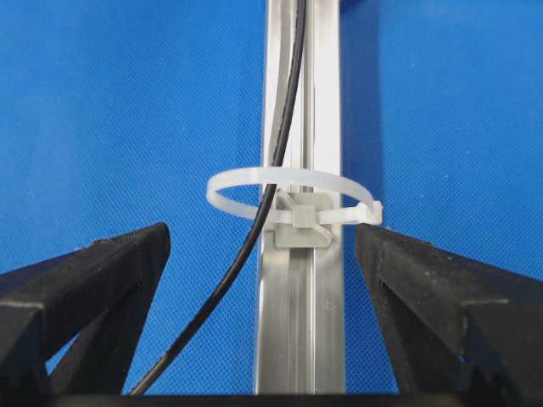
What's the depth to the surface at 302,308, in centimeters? 19.0
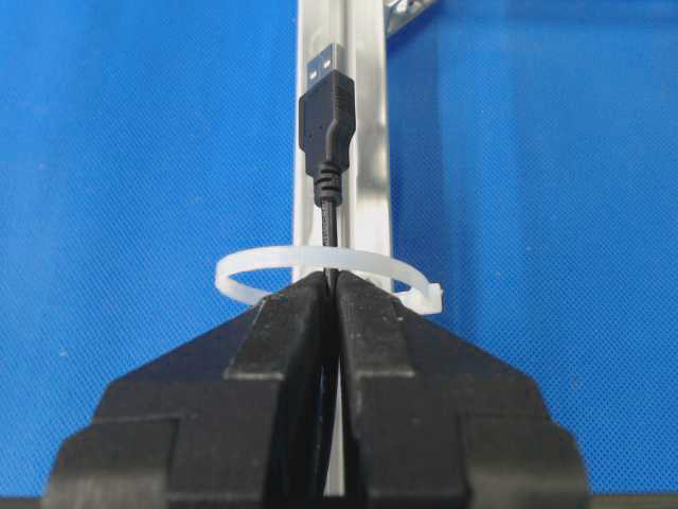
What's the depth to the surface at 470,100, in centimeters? 25.3
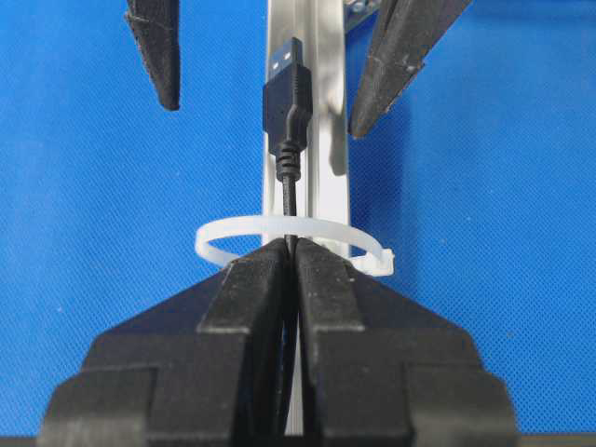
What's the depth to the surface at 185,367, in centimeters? 7.4
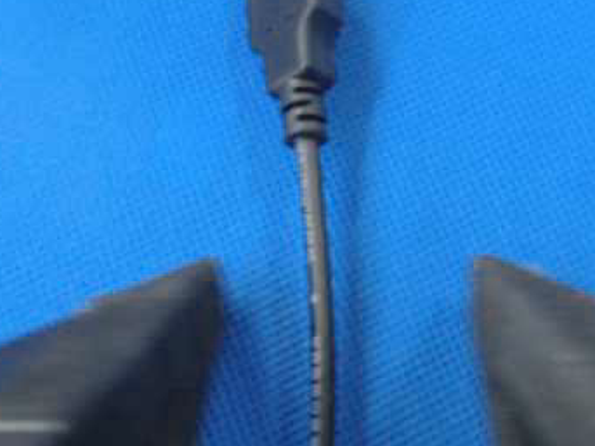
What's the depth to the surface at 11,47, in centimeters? 18.4
